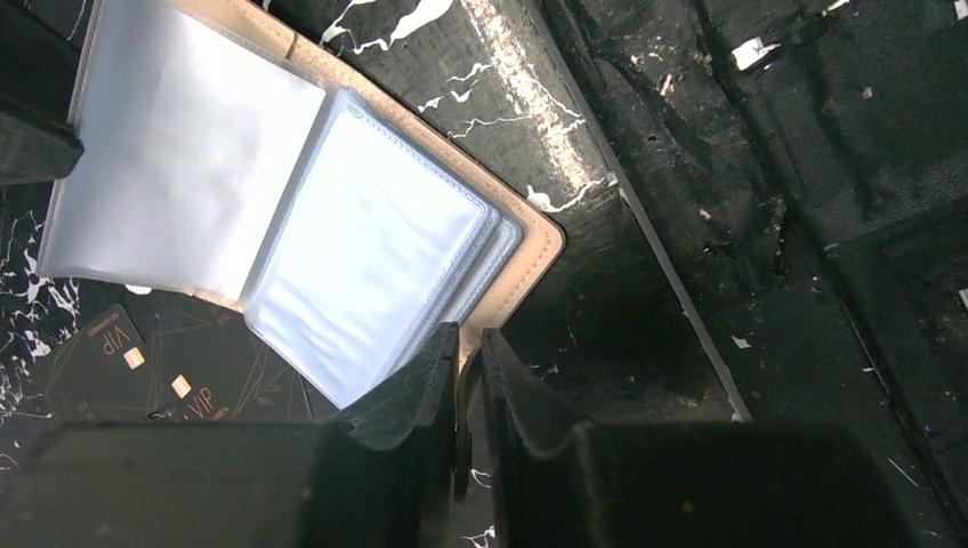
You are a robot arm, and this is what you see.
the black VIP card seen at (95, 377) fingertip range: 23.0 cm
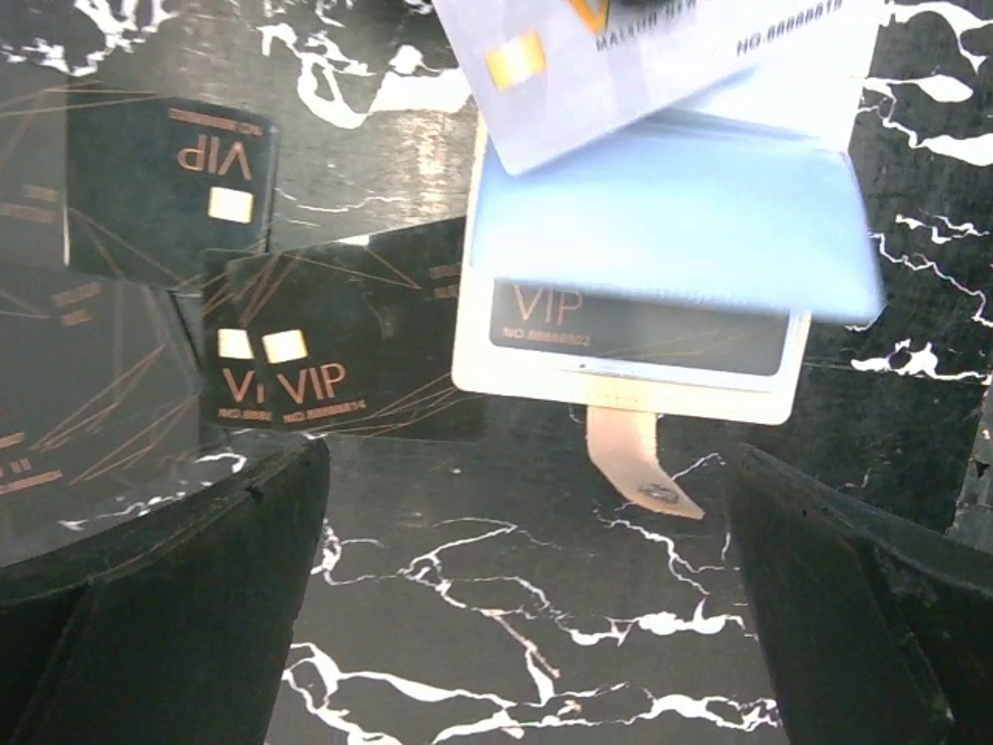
the black card seen at (345, 306) fingertip range: 8.3 cm
